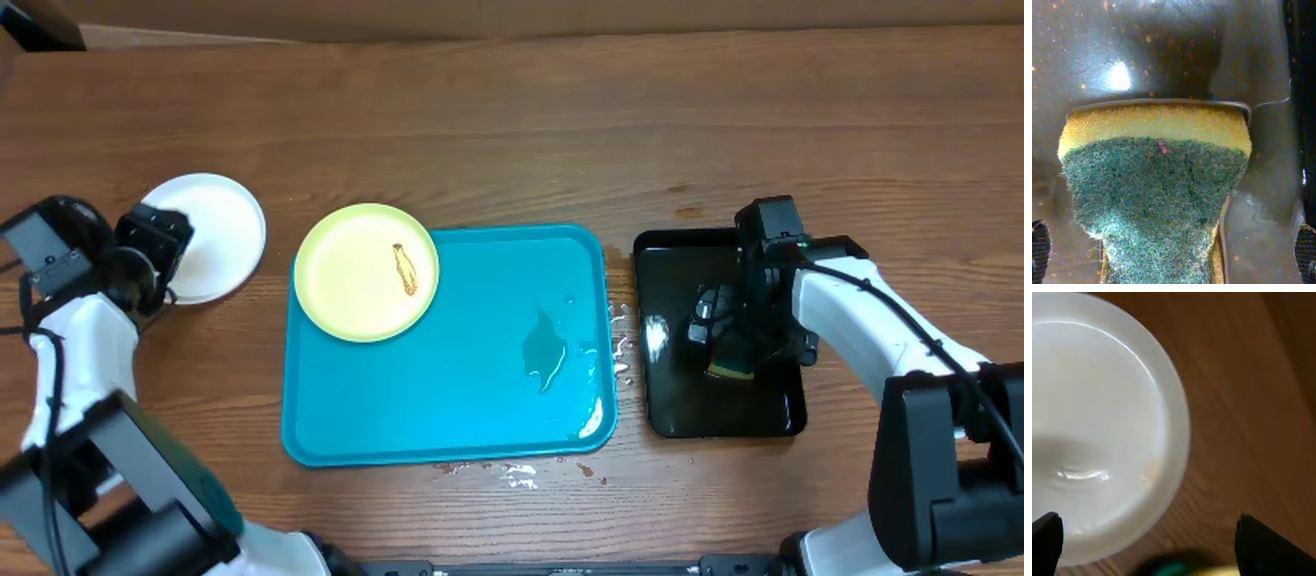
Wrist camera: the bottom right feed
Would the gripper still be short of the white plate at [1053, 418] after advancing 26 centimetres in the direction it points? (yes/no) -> No.
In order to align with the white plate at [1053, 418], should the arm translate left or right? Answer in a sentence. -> It's left for the white plate at [1053, 418].
